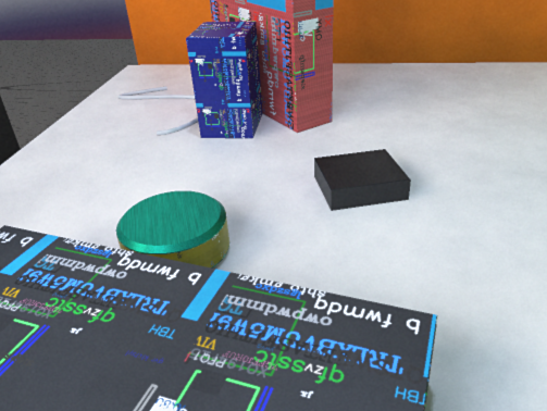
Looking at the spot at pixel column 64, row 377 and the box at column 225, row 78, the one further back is the box at column 225, row 78.
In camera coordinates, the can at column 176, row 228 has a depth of 37.1 centimeters.
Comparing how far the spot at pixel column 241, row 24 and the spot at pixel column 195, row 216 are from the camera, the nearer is the spot at pixel column 195, row 216.
